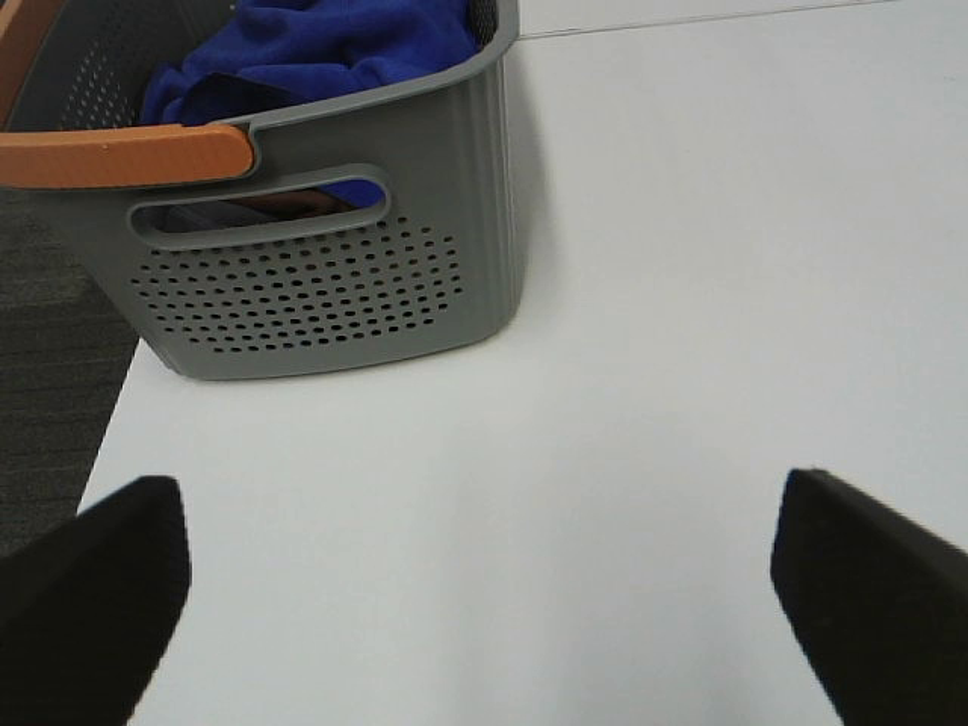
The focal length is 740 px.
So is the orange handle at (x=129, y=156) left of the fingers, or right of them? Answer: Pretty sure it's left.
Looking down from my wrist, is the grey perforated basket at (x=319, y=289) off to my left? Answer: Yes.
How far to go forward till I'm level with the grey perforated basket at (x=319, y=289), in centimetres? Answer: Still 27.6 cm.
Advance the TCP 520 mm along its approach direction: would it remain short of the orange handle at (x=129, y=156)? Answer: No.
